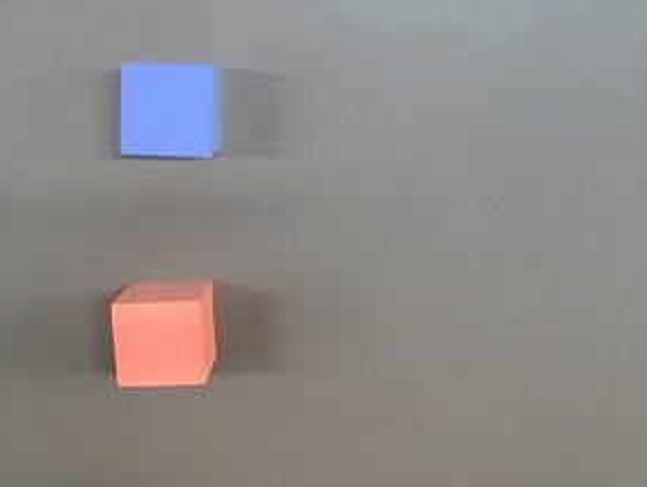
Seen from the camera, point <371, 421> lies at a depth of 0.69m.
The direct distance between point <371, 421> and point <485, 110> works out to 0.25m.
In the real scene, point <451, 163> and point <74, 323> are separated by 0.31m, point to point.
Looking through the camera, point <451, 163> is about 0.65m away.
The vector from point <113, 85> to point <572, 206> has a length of 0.35m.
